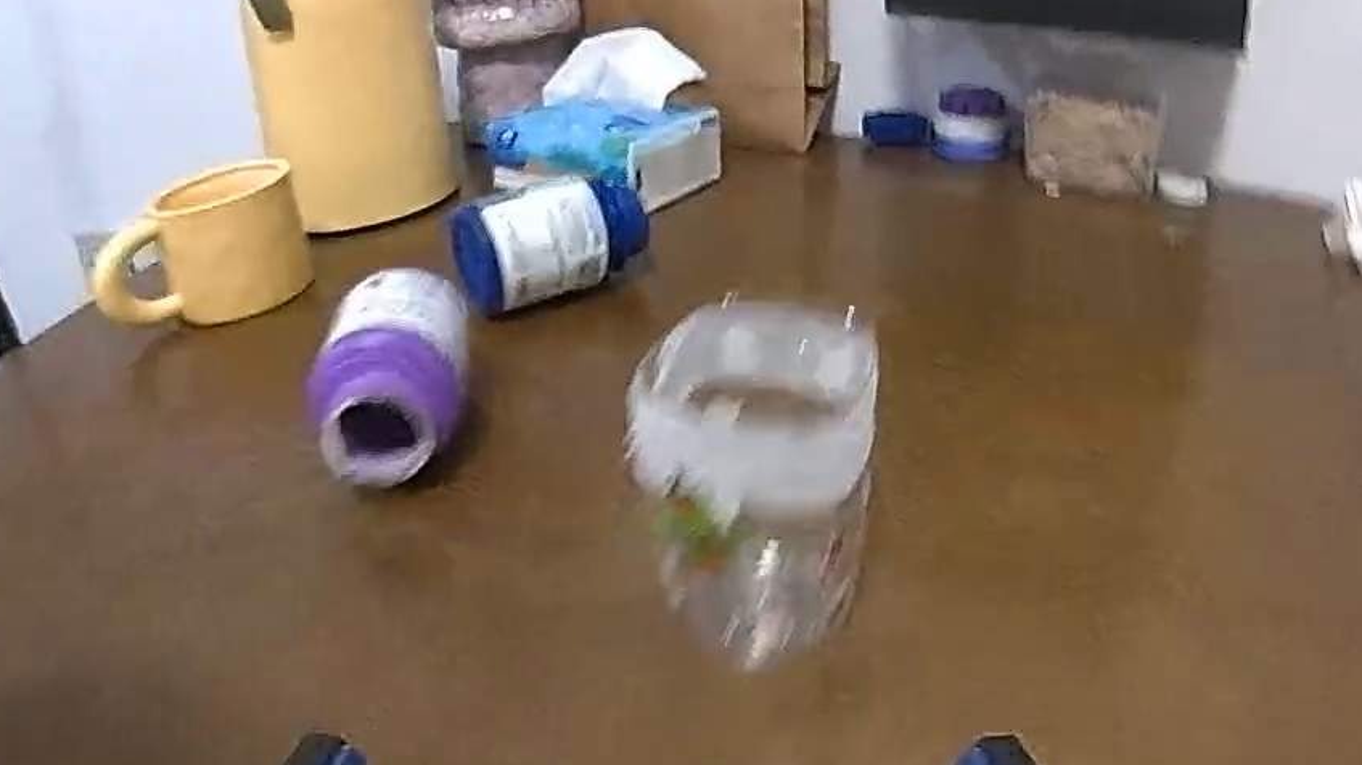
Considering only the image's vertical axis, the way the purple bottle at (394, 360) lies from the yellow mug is down.
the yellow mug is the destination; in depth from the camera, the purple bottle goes farther
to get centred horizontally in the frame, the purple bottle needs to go right.
